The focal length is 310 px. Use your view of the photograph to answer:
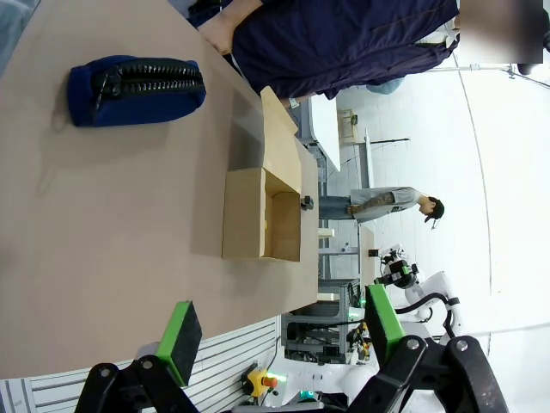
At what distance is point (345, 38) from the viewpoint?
0.67m

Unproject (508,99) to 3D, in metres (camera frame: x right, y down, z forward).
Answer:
(3.492, -1.678, 3.527)

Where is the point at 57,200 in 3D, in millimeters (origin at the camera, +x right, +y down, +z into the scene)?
(-249, -12, 295)

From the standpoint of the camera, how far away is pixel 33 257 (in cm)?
26.1

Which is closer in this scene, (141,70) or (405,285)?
(141,70)

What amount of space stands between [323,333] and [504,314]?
2619mm

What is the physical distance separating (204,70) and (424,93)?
4.57m

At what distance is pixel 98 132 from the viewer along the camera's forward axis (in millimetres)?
350

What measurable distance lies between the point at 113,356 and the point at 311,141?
1.23 metres

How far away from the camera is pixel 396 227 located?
13.201 ft

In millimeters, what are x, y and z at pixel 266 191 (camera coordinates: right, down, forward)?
(-23, -51, 804)

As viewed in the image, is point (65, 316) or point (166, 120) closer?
point (65, 316)

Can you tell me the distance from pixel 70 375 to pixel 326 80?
2.992 ft

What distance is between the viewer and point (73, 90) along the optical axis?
0.937ft

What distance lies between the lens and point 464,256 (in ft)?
11.75

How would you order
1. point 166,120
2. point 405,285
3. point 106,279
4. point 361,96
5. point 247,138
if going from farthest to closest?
point 361,96
point 405,285
point 247,138
point 166,120
point 106,279

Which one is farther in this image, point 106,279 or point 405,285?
point 405,285

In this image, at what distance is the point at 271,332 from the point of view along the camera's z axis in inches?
43.75

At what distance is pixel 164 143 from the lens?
47.4cm

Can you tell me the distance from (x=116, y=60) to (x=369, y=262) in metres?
2.85

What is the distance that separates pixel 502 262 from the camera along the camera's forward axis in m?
3.32

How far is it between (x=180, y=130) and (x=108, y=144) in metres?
0.16

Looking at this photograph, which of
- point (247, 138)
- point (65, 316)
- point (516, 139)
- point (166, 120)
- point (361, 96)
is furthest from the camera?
point (361, 96)
